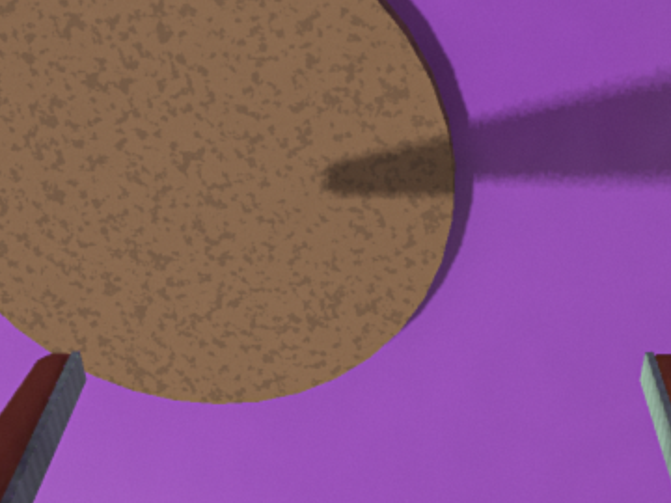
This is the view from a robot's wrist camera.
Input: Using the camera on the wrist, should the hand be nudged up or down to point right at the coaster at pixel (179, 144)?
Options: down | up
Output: up
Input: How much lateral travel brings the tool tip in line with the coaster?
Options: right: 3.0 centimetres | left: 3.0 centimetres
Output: left: 3.0 centimetres
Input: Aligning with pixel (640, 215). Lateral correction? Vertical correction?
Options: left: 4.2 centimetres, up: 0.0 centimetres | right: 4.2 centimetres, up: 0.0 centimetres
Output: right: 4.2 centimetres, up: 0.0 centimetres
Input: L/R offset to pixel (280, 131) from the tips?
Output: left: 1.4 centimetres
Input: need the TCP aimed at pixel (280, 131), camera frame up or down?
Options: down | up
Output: up
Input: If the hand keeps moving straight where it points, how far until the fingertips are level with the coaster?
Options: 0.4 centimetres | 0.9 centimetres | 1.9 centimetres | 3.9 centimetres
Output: 3.9 centimetres
